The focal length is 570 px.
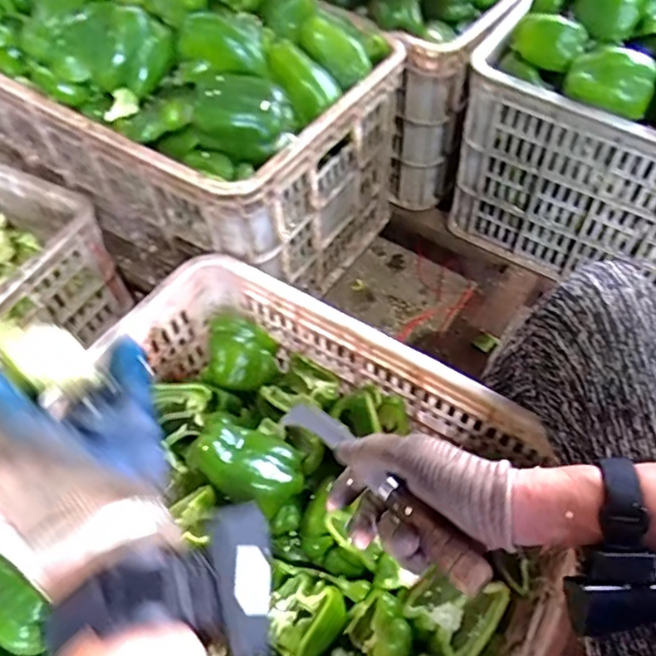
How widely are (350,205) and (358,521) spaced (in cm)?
51.3

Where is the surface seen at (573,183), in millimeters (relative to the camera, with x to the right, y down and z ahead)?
(325, -189, 723)

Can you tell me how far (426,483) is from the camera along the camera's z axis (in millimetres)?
358

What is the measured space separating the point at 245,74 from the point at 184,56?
6.8 cm

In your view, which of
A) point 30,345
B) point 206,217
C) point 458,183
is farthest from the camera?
point 458,183

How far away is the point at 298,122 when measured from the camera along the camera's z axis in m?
0.66

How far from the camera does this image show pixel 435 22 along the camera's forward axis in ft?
2.52

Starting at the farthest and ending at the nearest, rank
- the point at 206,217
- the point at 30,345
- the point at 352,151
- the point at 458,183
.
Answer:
the point at 458,183, the point at 352,151, the point at 206,217, the point at 30,345

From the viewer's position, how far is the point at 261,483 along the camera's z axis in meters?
0.60

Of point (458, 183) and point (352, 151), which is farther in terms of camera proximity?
point (458, 183)

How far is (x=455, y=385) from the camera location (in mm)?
578

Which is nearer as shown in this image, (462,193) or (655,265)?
(655,265)

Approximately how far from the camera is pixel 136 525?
0.28 metres

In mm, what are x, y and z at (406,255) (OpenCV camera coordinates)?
(148, -131, 1041)

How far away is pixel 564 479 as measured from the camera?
1.118 ft

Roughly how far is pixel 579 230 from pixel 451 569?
588mm

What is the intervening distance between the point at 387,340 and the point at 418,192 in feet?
1.34

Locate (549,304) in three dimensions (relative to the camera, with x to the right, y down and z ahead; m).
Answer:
(0.178, -0.018, 0.438)

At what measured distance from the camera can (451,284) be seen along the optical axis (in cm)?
101.2

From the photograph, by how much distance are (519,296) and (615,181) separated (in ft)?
0.73

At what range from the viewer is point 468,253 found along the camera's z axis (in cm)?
90.9

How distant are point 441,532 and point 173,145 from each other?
0.49m

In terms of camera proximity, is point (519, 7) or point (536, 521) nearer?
point (536, 521)
